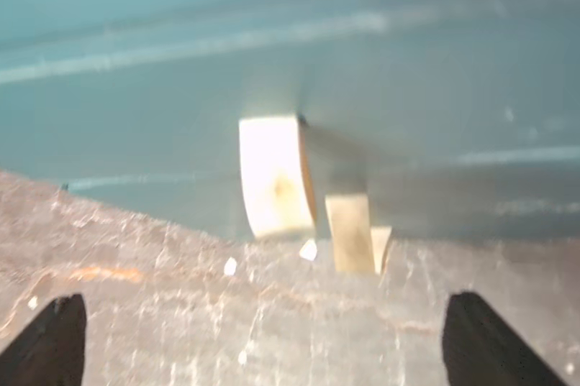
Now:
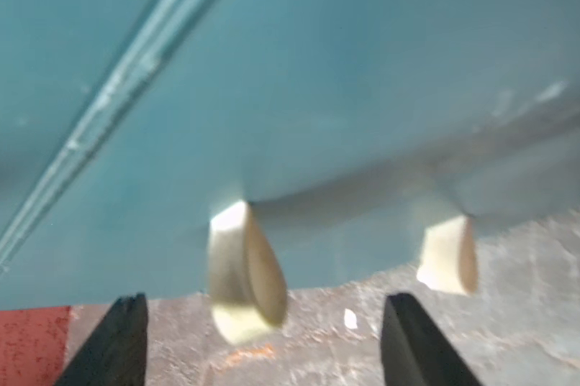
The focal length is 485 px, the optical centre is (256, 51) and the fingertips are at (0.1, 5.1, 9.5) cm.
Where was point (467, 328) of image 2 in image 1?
[329, 291]
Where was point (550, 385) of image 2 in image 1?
[373, 333]
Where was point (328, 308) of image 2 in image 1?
[211, 254]
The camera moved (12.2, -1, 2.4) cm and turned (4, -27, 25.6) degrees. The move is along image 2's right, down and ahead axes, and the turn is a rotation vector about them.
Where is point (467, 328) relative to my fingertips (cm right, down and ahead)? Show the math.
Same point in image 1: (329, 291)
Lens distortion: small
With the camera's turn undone = (329, 291) rotated by (-4, 27, -25.6) degrees = (759, 275)
Parallax in x = 759 - 467 = 292 px
Pixels from centre = 759 - 256 = 503 px
Depth = (focal length · move right - pixels from centre · move ahead) / parallax = (485 · 12.2 - 503 · 2.4) / 292 = (5917 - 1207.2) / 292 = 4709.8 / 292 = 16.1 cm
Right of the camera ≈ 7.0 cm
Down from the camera ≈ 8.6 cm
From the fingertips = (right, down, depth) - fingertips = (7.0, 8.6, 16.1) - (0.1, 5.1, 9.5) = (6.9, 3.5, 6.6) cm
Between the fingers? no
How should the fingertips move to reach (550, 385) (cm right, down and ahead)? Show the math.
Same point in image 1: (373, 333)
Lens distortion: small
With the camera's turn undone = (373, 333) rotated by (-4, 27, -25.6) degrees = (872, 320)
Parallax in x = 872 - 550 = 322 px
Pixels from centre = 872 - 256 = 616 px
Depth = (focal length · move right - pixels from centre · move ahead) / parallax = (485 · 12.2 - 616 · 2.4) / 322 = (5917 - 1478.4) / 322 = 4438.6 / 322 = 13.8 cm
Right of the camera ≈ 8.4 cm
Down from the camera ≈ 8.9 cm
From the fingertips = (right, down, depth) - fingertips = (8.4, 8.9, 13.8) - (0.1, 5.1, 9.5) = (8.3, 3.8, 4.3) cm
Between the fingers? no
